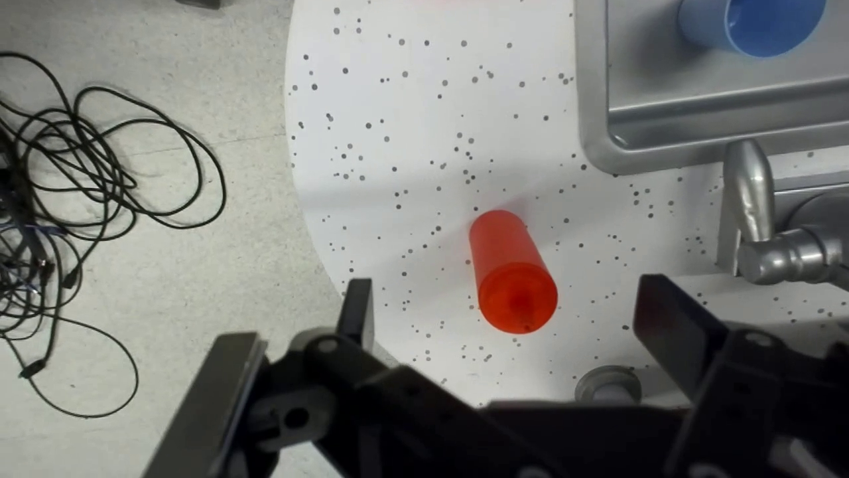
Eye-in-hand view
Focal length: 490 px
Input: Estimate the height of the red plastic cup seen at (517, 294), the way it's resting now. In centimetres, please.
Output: 9.4
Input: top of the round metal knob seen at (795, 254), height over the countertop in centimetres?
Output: 5.3
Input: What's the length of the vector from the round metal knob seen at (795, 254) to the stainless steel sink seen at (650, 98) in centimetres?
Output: 13.5
